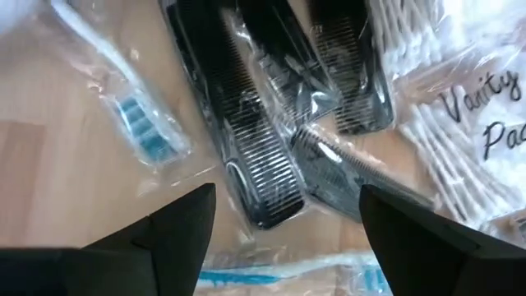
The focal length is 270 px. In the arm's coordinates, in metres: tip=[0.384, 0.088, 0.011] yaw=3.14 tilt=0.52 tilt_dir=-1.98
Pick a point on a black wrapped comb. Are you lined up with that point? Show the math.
Black wrapped comb: at (247, 140)
Spot straight below the gripper: (275, 192)
Error right in the image ≈ -0.014 m
Error up in the image ≈ 0.025 m
Image right, in the arm's axes = (cos(yaw), sin(yaw)) = (cos(3.14), sin(3.14)) = (-1.000, 0.002)
Image up, in the arm's axes = (-sin(yaw), cos(yaw)) = (-0.002, -1.000)
Move = error right * image right + error up * image up = -0.014 * (-1.000, 0.002) + 0.025 * (-0.002, -1.000) = (0.014, -0.025) m
New position = tip + move = (0.384, 0.088) + (0.014, -0.025) = (0.398, 0.063) m
Distance to move = sqrt(0.014^2 + (-0.025)^2) = 0.029 m
Lined up (within 0.02 m)? 0.029 >= 0.02, so no
